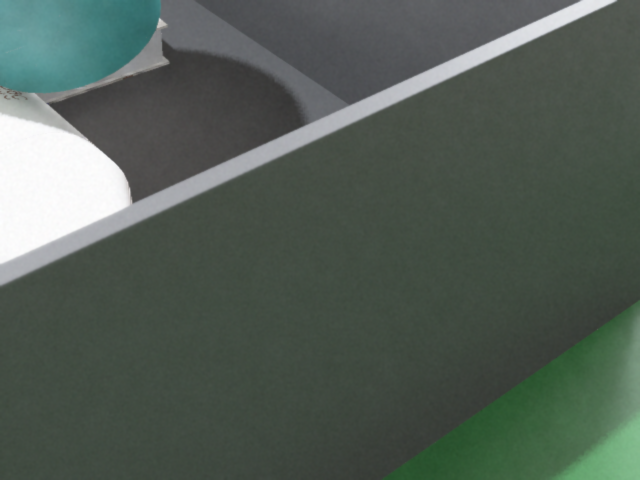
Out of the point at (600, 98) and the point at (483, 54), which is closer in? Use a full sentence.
For the point at (600, 98) versus the point at (483, 54), closer to the camera is the point at (483, 54).
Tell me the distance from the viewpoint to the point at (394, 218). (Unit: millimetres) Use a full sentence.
Looking through the camera, the point at (394, 218) is about 228 millimetres away.
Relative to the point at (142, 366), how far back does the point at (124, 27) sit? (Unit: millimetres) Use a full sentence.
The depth offset of the point at (124, 27) relative to the point at (142, 366) is 117 millimetres.
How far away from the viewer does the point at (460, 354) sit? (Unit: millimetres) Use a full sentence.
The camera depth at the point at (460, 354) is 282 millimetres.
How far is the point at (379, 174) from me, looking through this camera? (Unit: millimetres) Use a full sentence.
Measured from the camera, the point at (379, 174) is 217 millimetres away.
